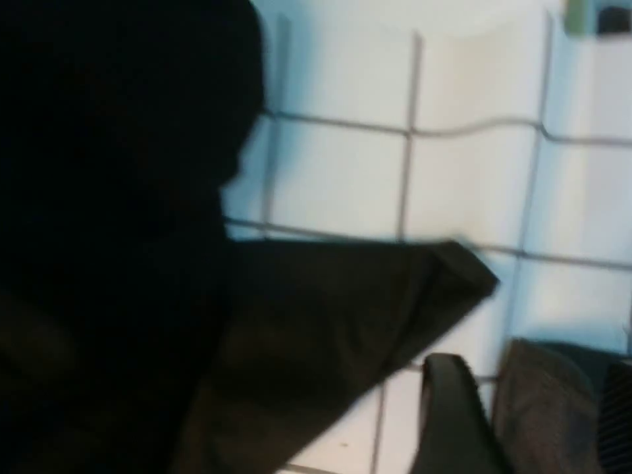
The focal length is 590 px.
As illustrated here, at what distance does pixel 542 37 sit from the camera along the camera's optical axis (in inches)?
8.23

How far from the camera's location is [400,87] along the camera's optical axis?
0.689ft

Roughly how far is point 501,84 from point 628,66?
0.046 metres

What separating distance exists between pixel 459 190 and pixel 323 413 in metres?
0.088

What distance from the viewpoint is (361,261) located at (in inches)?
7.99

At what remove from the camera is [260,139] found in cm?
21.2

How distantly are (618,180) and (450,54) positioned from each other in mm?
72

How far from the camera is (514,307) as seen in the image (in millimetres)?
201

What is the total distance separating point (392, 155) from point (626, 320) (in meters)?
0.096

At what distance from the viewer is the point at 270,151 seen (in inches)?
8.32

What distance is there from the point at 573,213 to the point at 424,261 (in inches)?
2.16

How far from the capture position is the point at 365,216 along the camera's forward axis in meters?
0.203

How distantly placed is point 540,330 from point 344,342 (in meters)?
0.067

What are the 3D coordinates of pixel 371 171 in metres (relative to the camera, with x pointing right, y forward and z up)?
(0.019, 0.205, 0.023)

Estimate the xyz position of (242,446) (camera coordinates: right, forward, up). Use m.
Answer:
(-0.024, 0.194, -0.069)

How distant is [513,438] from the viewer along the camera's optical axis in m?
0.193

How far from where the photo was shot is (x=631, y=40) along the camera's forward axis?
211 millimetres

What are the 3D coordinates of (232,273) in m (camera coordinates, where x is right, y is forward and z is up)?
(-0.029, 0.205, -0.013)
